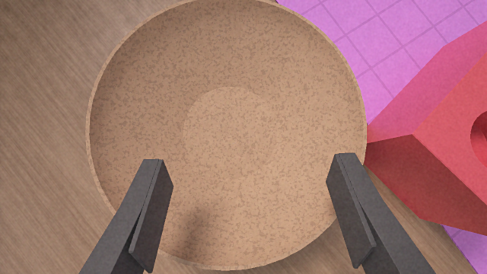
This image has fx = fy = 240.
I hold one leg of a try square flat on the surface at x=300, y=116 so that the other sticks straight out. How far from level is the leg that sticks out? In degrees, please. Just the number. 57
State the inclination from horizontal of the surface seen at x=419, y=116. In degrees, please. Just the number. 90
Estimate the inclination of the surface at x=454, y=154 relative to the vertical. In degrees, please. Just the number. 90
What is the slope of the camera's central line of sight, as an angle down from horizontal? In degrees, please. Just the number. 82
